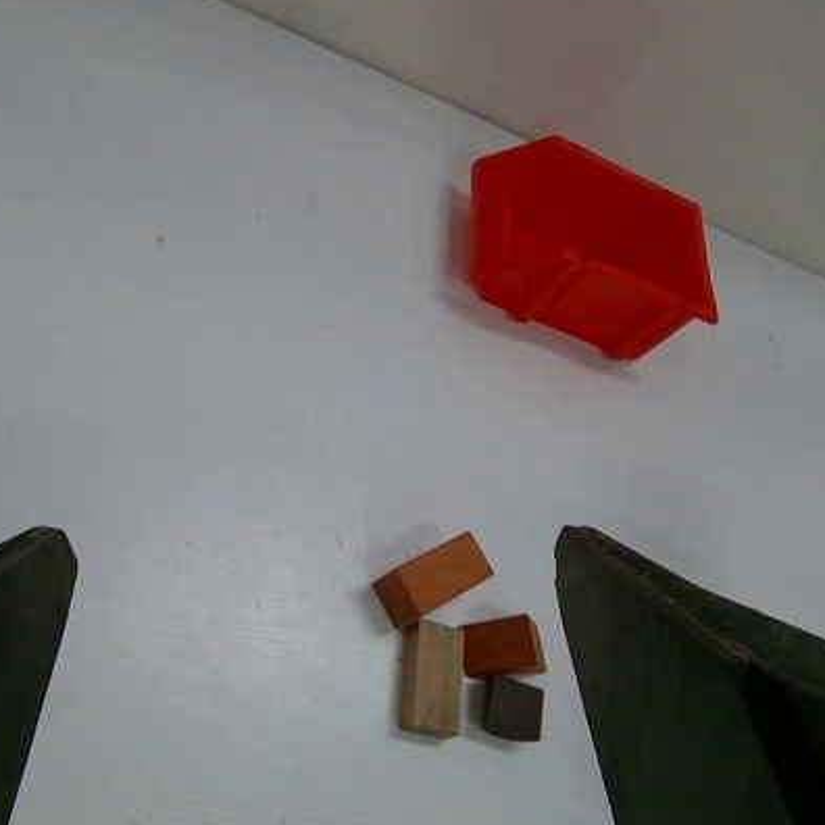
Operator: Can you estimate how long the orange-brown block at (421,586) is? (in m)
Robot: around 0.065 metres
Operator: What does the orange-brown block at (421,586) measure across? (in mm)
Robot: around 27 millimetres
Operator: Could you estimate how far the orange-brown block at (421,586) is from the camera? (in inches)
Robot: around 17.6 inches
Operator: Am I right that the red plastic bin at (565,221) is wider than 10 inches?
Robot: no
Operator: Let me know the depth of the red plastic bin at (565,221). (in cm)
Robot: around 65.7 centimetres
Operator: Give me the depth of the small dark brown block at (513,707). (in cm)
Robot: around 45.4 centimetres
